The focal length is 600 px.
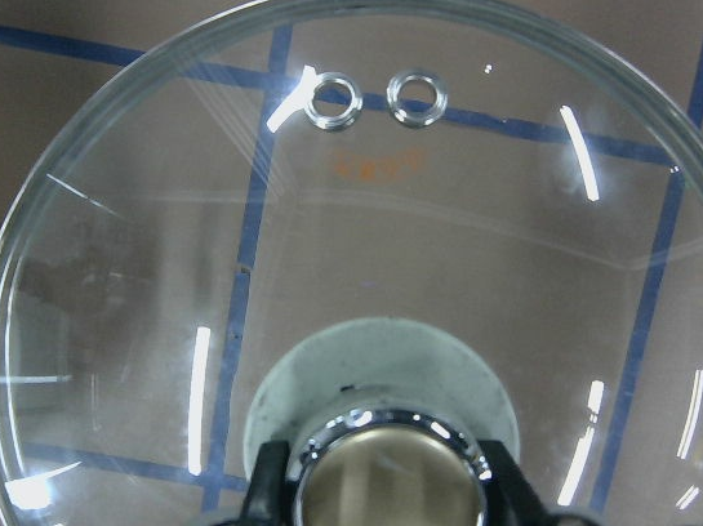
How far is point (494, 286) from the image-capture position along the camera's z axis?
0.342 metres

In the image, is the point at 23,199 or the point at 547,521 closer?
the point at 547,521

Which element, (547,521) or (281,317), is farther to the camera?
(281,317)

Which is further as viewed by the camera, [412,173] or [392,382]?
[412,173]

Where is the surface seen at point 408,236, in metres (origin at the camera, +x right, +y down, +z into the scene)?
(0.032, -0.015, 0.338)

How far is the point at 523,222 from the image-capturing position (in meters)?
0.334

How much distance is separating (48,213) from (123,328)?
0.148 metres

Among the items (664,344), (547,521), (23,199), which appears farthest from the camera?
(664,344)

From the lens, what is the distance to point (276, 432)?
6.01 inches

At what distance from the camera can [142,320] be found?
0.328 metres

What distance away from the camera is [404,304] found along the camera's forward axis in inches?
13.42

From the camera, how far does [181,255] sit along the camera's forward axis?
32.8 centimetres

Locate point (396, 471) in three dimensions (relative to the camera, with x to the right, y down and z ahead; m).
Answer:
(0.010, 0.044, 0.128)

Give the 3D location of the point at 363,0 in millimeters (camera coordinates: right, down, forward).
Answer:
(3, -76, 173)

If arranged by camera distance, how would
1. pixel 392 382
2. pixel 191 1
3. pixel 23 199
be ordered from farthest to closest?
pixel 191 1 → pixel 23 199 → pixel 392 382

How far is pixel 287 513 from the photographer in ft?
0.448

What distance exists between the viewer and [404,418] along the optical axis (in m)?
0.131

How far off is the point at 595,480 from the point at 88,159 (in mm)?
349

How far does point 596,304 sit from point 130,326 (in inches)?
10.55

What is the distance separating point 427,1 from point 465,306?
199 millimetres

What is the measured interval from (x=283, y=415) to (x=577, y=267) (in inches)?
9.89

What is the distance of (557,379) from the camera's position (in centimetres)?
35.8
